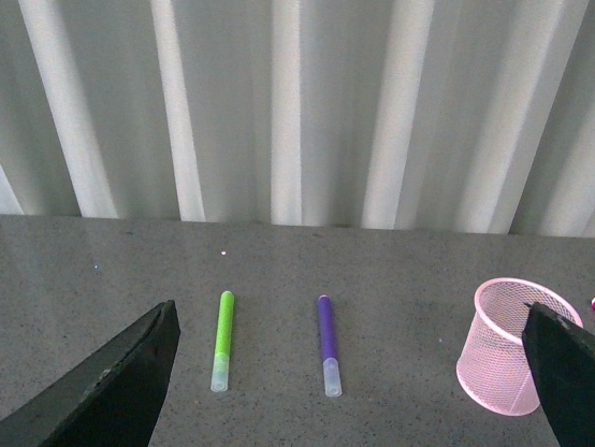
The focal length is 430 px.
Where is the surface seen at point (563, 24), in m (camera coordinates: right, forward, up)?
(0.324, 0.512, 0.243)

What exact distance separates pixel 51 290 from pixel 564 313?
568mm

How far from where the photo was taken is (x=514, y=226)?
715 mm

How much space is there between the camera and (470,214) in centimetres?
68.5

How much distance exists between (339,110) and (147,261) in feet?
1.106

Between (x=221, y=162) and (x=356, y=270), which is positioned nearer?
(x=356, y=270)

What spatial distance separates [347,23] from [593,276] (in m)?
0.486

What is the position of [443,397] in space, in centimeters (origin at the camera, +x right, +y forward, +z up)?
(14.2, 40.9, -16.9)

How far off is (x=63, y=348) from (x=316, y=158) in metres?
0.391

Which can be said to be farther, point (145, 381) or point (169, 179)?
point (169, 179)

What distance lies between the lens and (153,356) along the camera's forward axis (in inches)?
3.38

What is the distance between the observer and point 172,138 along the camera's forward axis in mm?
605

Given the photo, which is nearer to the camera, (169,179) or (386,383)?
(386,383)

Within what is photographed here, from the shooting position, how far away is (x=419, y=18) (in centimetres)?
51.1

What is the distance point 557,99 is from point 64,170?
736 mm

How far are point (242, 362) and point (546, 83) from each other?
0.516m

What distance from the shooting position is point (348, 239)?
0.652 meters

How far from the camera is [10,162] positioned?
633 millimetres

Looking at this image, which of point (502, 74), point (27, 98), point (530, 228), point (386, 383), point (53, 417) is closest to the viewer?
point (53, 417)

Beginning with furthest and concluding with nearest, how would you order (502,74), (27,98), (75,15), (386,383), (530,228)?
(530,228), (27,98), (502,74), (75,15), (386,383)

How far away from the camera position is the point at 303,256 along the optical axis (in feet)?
1.995

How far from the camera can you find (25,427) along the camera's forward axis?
0.204ft

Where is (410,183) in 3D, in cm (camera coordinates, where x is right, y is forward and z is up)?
(16.9, 63.7, 6.0)
